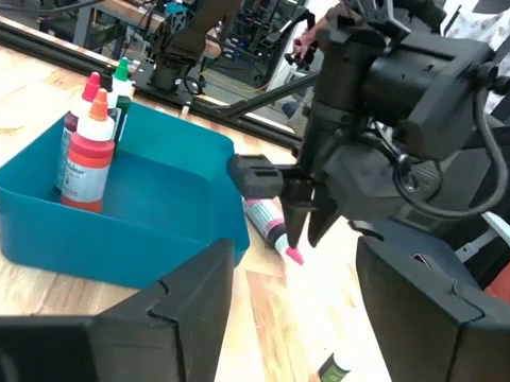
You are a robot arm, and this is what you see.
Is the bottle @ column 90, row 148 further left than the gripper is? yes
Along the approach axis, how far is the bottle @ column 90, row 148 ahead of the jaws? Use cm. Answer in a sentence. Moving straight along its axis, the tool tip reaches the level of the bottle @ column 90, row 148 after 18.6 centimeters.
